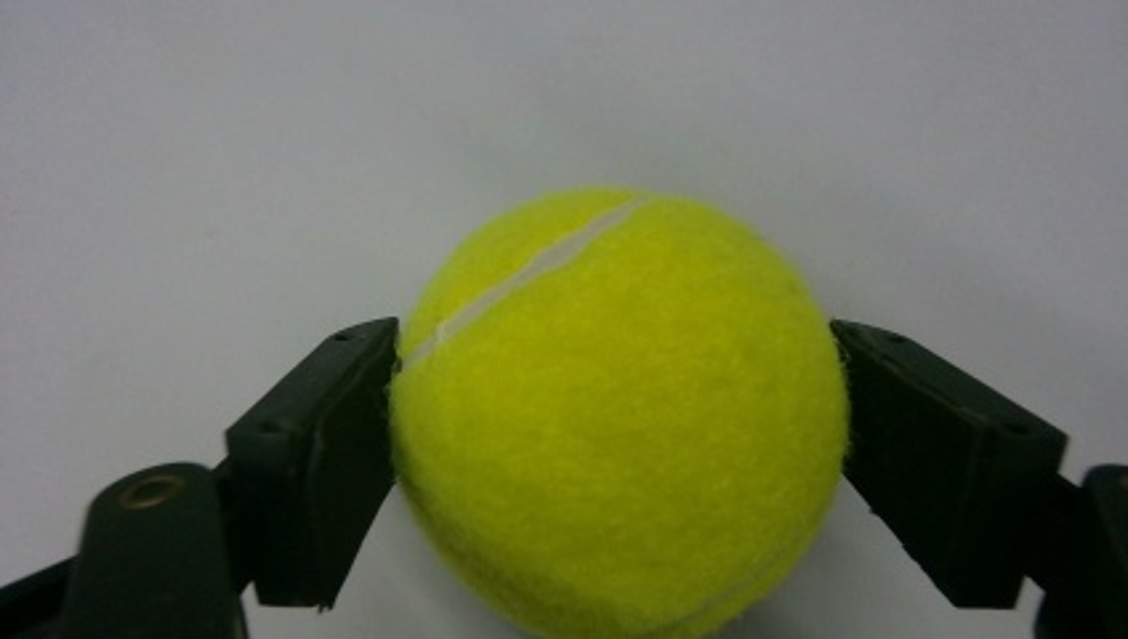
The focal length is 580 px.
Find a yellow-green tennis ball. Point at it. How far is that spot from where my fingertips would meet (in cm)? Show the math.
Where the fingertips would meet: pixel (608, 352), depth ≈ 11.2 cm
Yellow-green tennis ball: pixel (621, 392), depth ≈ 6.5 cm
Forward = object depth - fingertip depth = 6.5 - 11.2 = -4.7 cm
Right of the fingertips ≈ -0.2 cm
Down from the fingertips ≈ 0.2 cm
Total distance = √(forward² + right² + down²) = √((-4.7)² + (-0.2)² + 0.2²) = 4.7 cm
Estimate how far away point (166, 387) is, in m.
0.130
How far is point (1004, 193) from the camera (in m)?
0.139
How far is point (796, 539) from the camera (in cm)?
7.1
